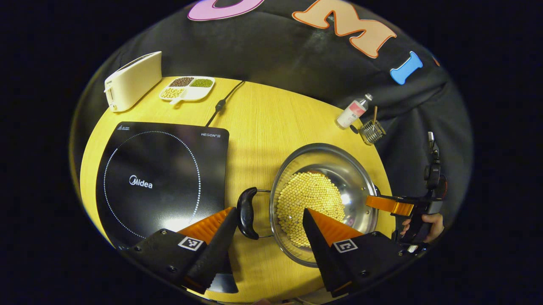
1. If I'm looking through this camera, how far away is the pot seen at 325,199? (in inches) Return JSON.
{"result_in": 9.8}
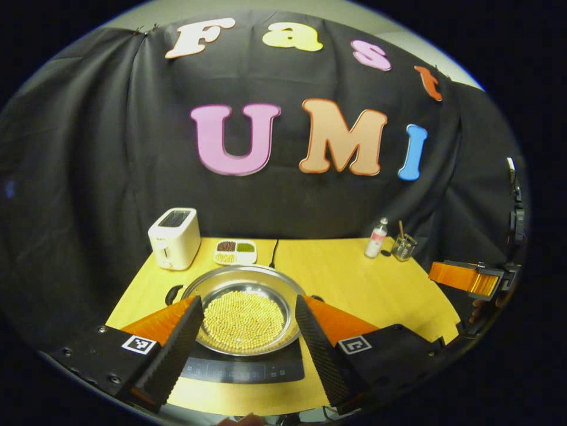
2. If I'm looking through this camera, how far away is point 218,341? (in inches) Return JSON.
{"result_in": 11.2}
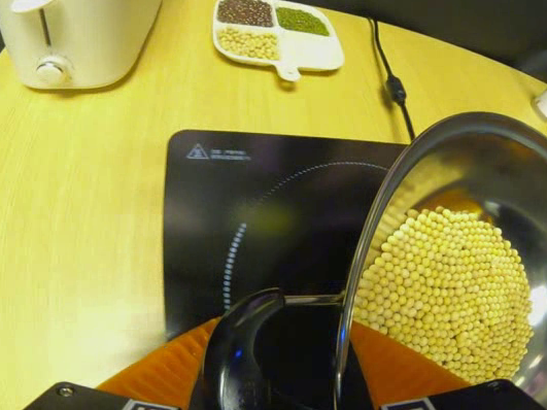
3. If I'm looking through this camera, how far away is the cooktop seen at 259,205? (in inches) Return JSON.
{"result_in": 8.3}
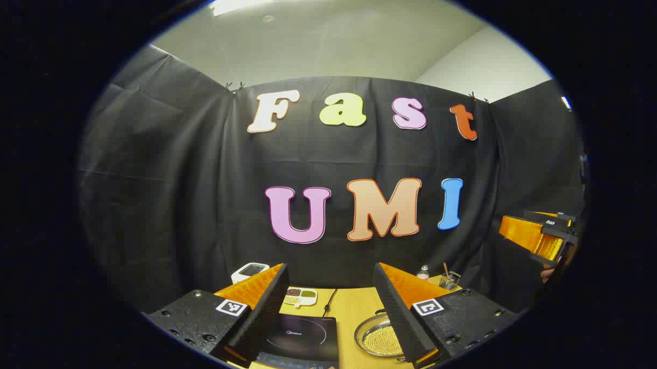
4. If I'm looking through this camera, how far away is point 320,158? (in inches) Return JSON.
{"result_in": 30.4}
